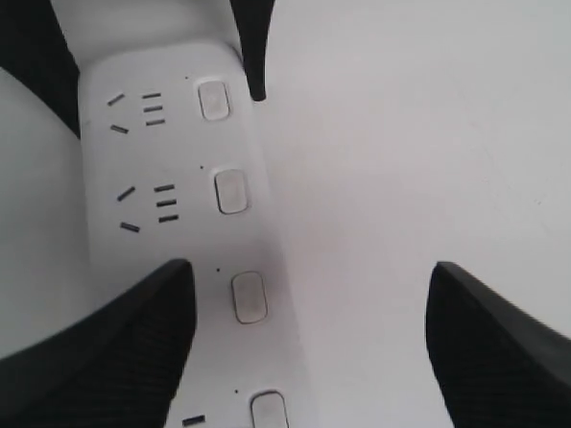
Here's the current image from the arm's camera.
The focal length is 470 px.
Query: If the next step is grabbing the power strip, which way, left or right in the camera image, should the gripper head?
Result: left
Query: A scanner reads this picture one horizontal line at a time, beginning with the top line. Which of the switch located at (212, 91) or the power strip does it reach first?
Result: the switch
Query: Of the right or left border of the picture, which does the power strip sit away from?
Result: right
